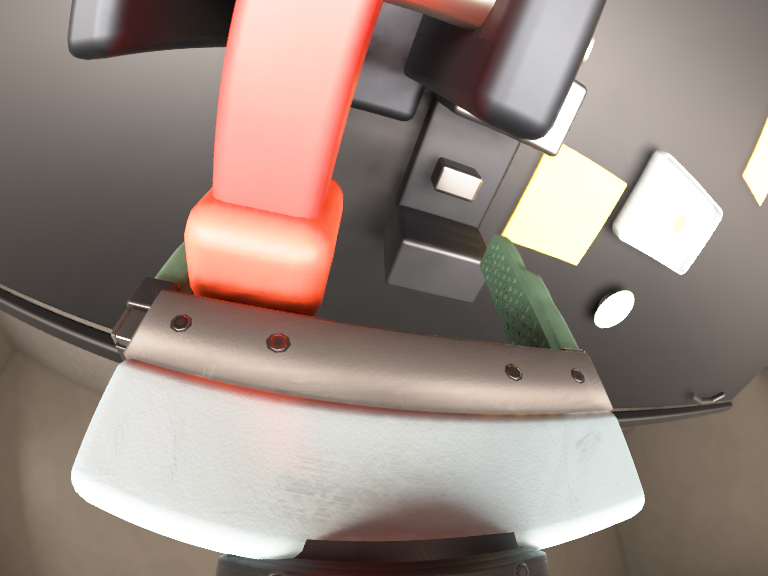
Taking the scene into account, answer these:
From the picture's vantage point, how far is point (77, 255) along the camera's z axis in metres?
0.270

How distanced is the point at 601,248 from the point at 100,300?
606mm

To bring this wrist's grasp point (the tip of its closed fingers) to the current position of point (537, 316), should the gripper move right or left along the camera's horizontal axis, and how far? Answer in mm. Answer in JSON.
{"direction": "right", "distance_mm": 58}

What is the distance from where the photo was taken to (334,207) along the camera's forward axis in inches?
3.11

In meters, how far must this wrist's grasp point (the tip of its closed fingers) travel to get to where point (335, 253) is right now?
0.142

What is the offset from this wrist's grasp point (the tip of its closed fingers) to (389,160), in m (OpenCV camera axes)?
(0.007, -0.067, 0.083)

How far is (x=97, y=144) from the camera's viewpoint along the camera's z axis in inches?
7.73

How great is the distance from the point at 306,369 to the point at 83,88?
0.332 metres

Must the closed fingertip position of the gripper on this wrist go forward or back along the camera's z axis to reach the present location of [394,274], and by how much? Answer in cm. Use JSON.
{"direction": "forward", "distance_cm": 6.5}

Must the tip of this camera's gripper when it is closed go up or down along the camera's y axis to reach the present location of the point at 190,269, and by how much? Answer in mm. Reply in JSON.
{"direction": "down", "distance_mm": 24}

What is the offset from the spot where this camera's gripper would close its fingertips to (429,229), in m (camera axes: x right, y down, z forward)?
(0.034, -0.011, 0.068)

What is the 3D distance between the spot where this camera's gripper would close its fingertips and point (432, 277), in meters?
0.079

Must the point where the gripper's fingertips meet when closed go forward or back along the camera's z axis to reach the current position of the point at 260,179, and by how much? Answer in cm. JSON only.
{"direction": "back", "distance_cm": 9.0}

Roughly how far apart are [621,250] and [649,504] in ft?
12.855

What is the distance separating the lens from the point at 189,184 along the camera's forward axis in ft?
0.771

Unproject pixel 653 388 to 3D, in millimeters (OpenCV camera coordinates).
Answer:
(579, 216, 508)

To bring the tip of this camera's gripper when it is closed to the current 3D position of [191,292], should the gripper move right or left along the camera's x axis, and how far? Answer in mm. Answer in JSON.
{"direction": "left", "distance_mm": 51}

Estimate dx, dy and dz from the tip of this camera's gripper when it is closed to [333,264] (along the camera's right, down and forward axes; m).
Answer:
(-0.044, 0.007, 0.144)

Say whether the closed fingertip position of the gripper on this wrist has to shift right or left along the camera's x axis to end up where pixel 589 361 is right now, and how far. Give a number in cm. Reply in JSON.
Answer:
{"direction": "right", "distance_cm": 5.9}

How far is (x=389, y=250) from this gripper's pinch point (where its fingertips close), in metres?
0.078
